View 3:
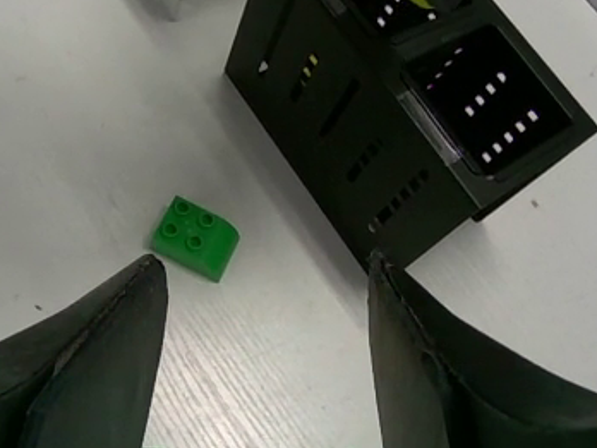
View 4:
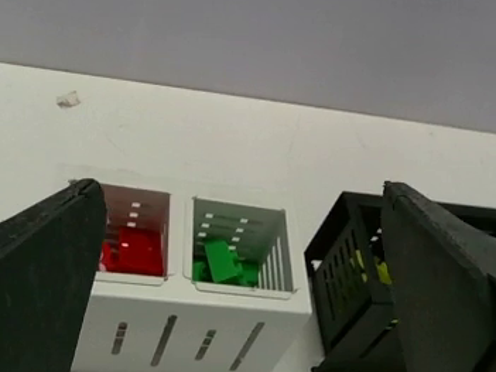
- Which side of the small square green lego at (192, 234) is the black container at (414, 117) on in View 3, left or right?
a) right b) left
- a
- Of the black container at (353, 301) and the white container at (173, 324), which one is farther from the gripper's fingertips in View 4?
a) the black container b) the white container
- a
